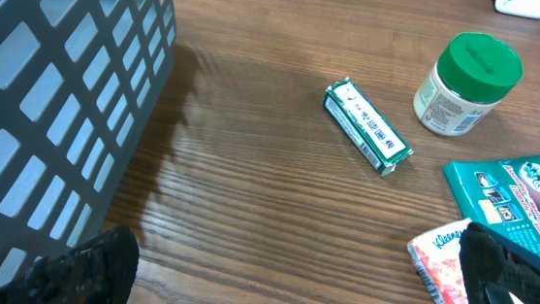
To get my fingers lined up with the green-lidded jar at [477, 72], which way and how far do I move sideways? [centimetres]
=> 14.8 cm right
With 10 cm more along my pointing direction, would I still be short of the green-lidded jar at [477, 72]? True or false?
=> true
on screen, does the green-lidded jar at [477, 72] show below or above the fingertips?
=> above
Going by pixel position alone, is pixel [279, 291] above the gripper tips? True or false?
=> false
